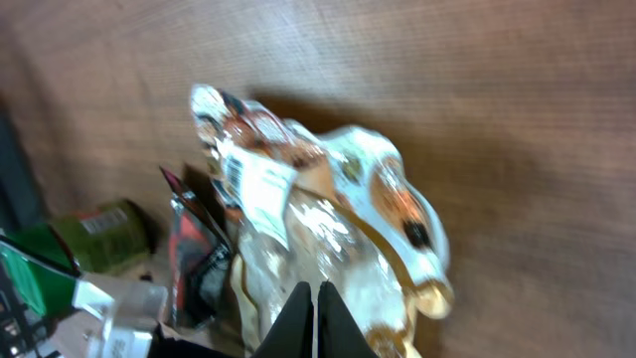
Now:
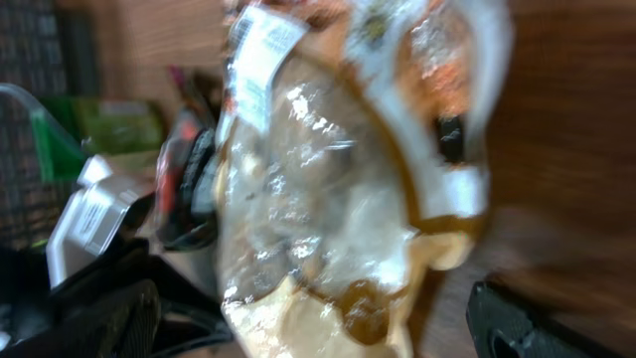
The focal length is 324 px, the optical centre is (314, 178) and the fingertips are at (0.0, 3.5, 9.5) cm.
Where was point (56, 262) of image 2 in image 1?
out of view
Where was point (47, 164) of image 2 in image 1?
[34, 292]
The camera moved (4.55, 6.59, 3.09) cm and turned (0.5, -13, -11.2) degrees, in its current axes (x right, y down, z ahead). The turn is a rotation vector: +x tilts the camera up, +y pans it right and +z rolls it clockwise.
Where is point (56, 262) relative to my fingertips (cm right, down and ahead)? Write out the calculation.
Match in image 1: out of view, so can't triangulate
Depth by eye ≈ 18.2 cm
Right of the camera ≈ -14.8 cm
Down from the camera ≈ 4.8 cm
Offset = (right, down, depth) - fingertips = (-14.8, 4.8, 18.2) - (0.0, 3.5, 9.5) = (-14.8, 1.3, 8.7) cm
Between the fingers? no
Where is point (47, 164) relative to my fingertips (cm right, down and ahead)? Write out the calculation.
Match in image 1: (34, 292)
Lens distortion: small
With the camera's turn undone = (34, 292) rotated by (-0.5, 13, 11.2) degrees = (129, 236)
Shift in x = 129 - 47 = 82 px
Pixels from centre = 129 - 314 = -185 px
Depth = (focal length * move right - pixels from centre * move ahead) / shift = (324 * 4.55 - (-185) * 3.09) / 82 = (1474.2 - (-571.65)) / 82 = 2045.85 / 82 = 24.9 cm
Right of the camera ≈ -20.9 cm
Down from the camera ≈ -1.1 cm
Offset = (right, down, depth) - fingertips = (-20.9, -1.1, 24.9) - (0.0, 3.5, 9.5) = (-20.9, -4.6, 15.4) cm
Between the fingers? no
